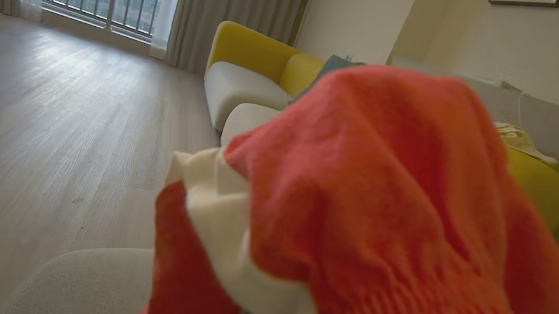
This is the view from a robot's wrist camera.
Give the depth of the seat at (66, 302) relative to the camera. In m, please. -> 0.355 metres
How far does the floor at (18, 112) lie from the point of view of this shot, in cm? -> 139.4 centimetres
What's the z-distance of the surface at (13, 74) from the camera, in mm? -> 1726 millimetres
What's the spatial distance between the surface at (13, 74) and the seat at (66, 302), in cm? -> 190.5 centimetres
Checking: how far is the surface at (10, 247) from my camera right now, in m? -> 0.803 metres
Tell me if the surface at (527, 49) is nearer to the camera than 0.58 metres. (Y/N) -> N
